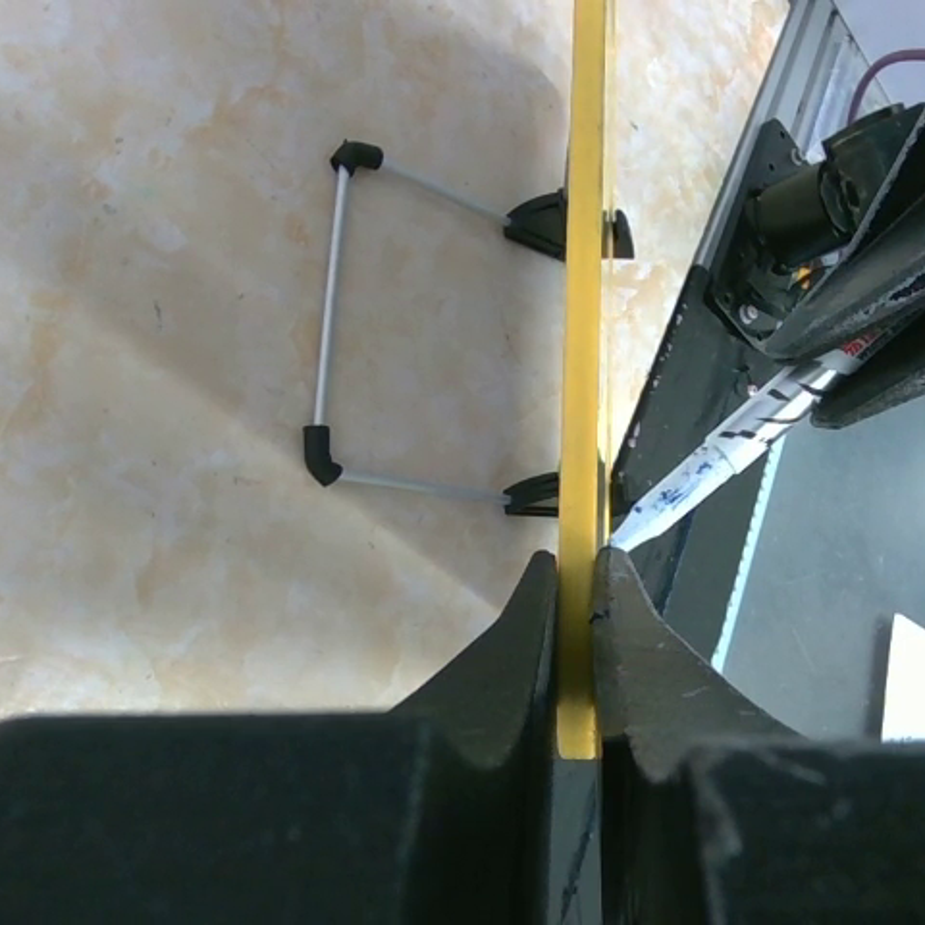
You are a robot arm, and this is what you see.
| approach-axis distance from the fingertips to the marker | 0.04 m. |
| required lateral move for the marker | Right. |
